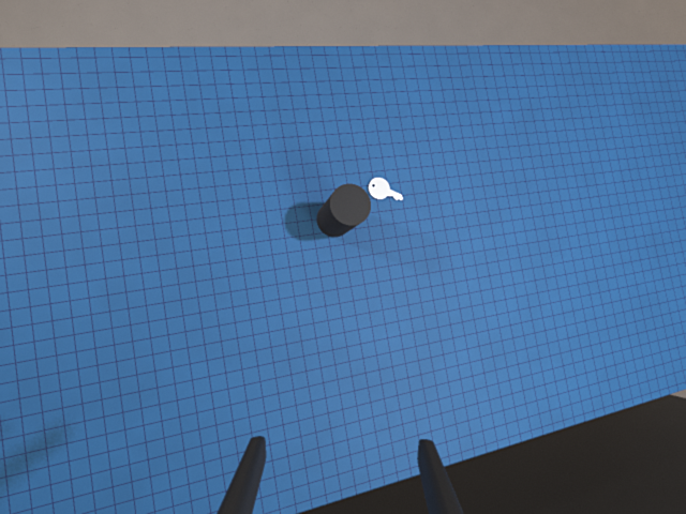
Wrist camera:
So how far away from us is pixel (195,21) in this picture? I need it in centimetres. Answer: 117 cm
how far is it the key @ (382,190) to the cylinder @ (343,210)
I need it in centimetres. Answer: 10 cm
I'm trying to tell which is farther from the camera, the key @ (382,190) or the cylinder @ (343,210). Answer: The key
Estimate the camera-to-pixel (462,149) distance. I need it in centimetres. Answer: 48 cm
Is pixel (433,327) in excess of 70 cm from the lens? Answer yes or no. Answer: No
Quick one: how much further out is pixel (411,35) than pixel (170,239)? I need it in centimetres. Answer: 96 cm
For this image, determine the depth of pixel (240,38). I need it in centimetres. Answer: 120 cm
